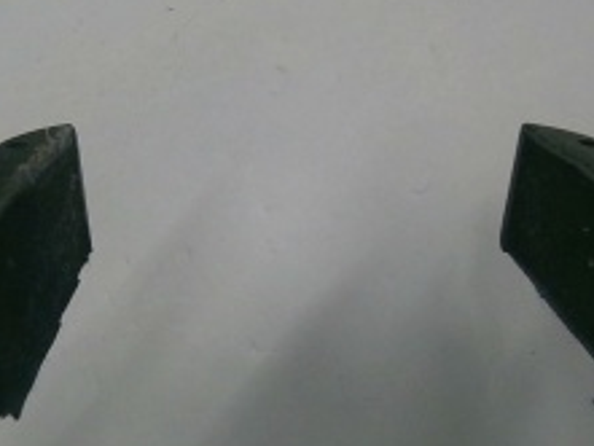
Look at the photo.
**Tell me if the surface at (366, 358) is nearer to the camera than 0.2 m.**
yes

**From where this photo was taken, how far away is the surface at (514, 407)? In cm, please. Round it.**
11 cm

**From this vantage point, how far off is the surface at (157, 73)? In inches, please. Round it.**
7 in

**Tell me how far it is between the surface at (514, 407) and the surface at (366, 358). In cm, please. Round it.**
3 cm

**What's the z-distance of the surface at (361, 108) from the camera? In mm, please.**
153 mm

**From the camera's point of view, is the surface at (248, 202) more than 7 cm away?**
yes

